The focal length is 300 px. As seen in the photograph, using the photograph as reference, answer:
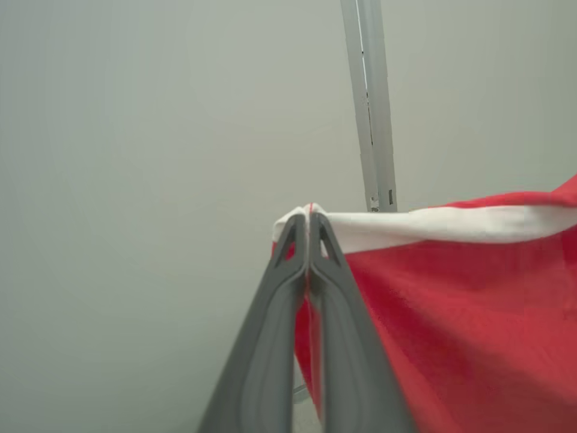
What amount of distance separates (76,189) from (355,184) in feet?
1.593

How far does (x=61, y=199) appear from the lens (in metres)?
0.444

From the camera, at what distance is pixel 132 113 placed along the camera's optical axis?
43.6cm

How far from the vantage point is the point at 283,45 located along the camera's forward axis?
0.469 m

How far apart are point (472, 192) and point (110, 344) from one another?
845 millimetres

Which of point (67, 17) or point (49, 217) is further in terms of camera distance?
point (49, 217)

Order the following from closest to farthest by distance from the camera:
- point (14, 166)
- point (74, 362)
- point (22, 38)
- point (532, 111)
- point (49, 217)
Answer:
point (22, 38) < point (14, 166) < point (49, 217) < point (74, 362) < point (532, 111)

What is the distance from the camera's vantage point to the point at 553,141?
2.414ft

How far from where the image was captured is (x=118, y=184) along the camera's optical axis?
0.461m

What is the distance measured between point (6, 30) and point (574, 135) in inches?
48.02

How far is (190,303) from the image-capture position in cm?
56.8

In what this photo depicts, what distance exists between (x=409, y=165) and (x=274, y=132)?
306 millimetres

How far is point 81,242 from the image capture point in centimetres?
47.3

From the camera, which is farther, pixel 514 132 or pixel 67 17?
pixel 514 132

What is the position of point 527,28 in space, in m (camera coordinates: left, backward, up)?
(-0.525, -0.598, 0.413)

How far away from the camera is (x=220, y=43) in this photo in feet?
1.450

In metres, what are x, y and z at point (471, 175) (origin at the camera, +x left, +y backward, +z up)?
(-0.436, -0.683, 0.098)
